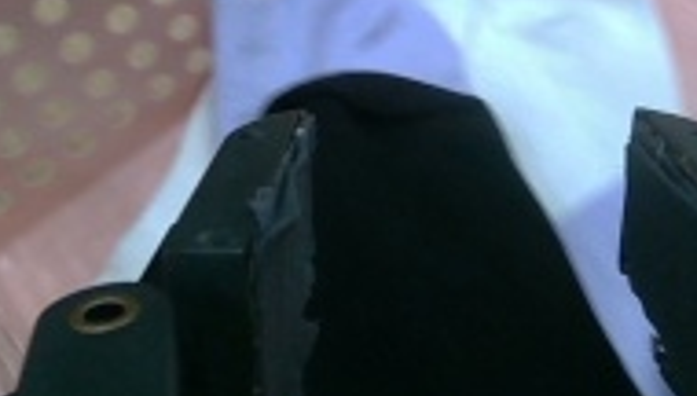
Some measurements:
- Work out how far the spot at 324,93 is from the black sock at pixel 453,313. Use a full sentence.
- The black sock at pixel 453,313 lies at a distance from the spot at 324,93 of about 7.6 cm.
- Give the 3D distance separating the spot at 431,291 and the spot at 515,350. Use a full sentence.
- Measured in 3D, the distance from the spot at 431,291 to the spot at 515,350 is 2.5 cm.
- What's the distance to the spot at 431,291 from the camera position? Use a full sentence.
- The spot at 431,291 is at a depth of 20.5 cm.
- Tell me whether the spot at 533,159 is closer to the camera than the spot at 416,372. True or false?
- false
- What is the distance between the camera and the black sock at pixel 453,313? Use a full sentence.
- Seen from the camera, the black sock at pixel 453,313 lies at a depth of 20.1 cm.
